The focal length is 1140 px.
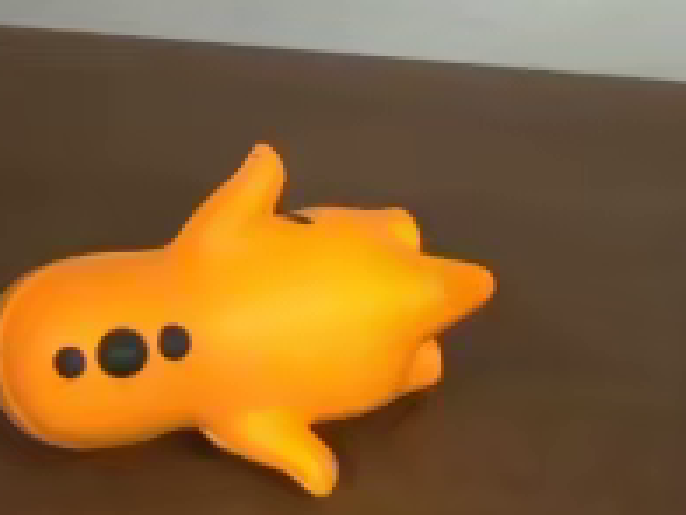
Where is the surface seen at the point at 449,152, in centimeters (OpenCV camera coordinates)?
(5.1, -5.0, 53.5)

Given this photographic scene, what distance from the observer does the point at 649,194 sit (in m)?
0.51

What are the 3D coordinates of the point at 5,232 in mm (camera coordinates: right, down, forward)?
(-138, -10, 467)

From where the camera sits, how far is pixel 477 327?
1.373 ft

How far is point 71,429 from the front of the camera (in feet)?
1.08

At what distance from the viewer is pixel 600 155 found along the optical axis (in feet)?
1.75

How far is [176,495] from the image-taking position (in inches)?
13.60

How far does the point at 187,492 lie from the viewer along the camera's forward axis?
0.34 meters

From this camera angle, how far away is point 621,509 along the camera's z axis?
0.34 meters

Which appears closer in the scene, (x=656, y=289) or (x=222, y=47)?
(x=656, y=289)

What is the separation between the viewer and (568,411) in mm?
379

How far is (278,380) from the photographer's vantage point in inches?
13.28

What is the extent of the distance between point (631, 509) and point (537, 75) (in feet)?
1.06

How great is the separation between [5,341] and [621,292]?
0.765 ft

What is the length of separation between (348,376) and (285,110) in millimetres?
251

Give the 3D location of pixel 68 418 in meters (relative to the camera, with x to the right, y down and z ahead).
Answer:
(-0.077, 0.045, 0.325)

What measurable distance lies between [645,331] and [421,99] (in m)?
0.21

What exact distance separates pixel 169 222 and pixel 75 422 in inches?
6.42

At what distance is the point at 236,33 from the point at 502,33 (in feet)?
0.49
